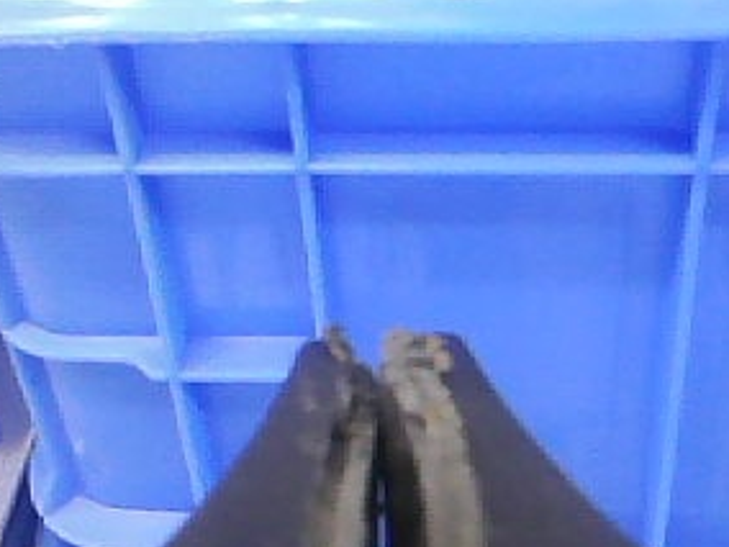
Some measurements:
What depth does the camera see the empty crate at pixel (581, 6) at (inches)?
7.3 in
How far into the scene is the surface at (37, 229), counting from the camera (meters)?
0.227 m
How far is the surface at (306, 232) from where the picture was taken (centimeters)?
21.9 cm
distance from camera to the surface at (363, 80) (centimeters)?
19.8 cm
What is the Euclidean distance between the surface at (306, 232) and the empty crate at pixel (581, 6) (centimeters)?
6.4 cm
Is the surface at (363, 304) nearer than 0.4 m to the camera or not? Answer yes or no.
yes
